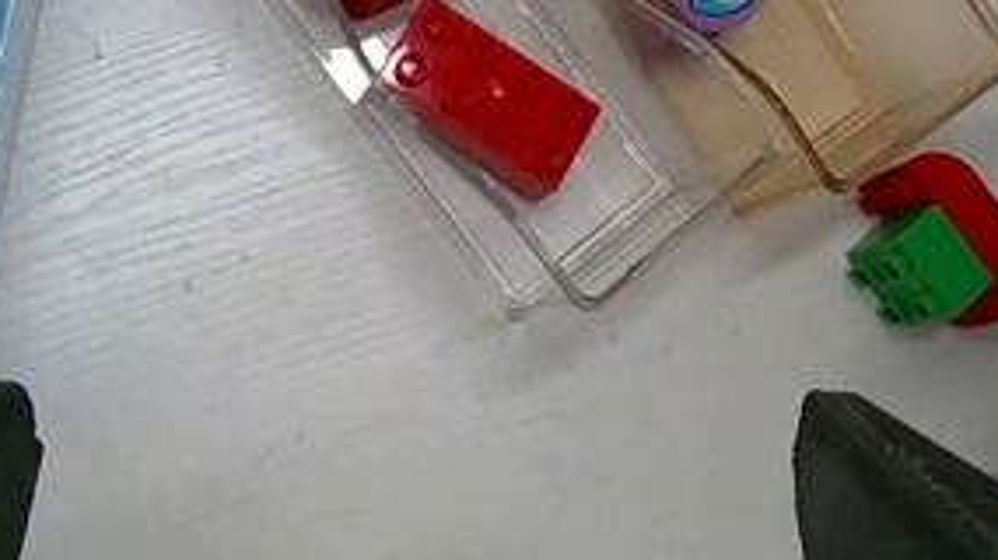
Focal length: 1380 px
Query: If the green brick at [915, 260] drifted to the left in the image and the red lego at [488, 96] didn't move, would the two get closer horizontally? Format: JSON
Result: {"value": "yes"}
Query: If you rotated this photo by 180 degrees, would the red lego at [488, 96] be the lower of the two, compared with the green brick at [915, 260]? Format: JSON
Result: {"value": "yes"}
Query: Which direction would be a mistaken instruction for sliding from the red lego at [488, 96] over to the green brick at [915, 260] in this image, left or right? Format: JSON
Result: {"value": "left"}
